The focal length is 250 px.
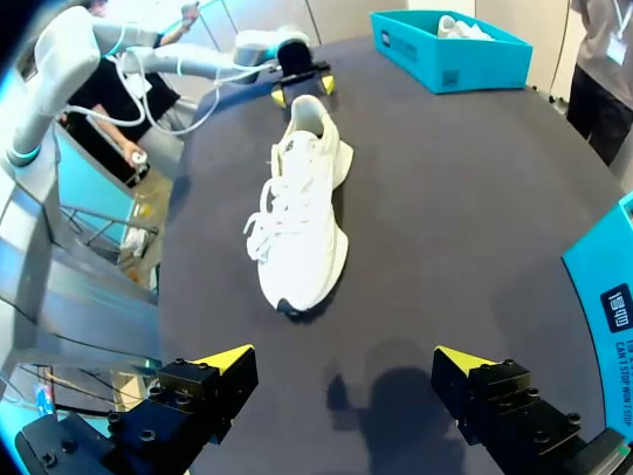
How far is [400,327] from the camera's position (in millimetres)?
253

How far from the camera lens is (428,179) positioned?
1.086 feet

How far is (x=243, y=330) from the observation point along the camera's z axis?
308mm

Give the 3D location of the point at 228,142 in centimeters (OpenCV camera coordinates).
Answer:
(-21.5, -23.1, 53.9)

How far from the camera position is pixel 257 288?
33.1cm

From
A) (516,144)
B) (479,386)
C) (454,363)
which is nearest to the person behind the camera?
(479,386)

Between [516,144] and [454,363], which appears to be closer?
[454,363]

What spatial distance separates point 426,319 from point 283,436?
228 millimetres

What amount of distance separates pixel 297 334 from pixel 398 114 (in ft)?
1.390

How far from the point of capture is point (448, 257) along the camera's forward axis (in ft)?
0.890

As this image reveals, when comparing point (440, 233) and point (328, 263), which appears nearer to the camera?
point (328, 263)

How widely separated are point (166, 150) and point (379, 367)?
1.196 metres

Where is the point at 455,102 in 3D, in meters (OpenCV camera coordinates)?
(0.279, -0.295, 0.402)

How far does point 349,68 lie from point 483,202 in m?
0.535

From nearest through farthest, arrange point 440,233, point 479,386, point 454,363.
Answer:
point 479,386, point 454,363, point 440,233

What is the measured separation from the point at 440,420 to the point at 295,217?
28.2 cm

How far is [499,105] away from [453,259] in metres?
0.404

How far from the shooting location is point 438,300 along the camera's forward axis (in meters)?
0.253

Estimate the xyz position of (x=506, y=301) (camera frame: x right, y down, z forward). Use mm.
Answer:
(225, 72, 223)

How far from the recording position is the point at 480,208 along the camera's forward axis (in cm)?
28.6

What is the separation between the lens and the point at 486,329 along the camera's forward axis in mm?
218

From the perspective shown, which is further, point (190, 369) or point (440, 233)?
point (440, 233)

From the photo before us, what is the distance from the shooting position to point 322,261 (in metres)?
0.261
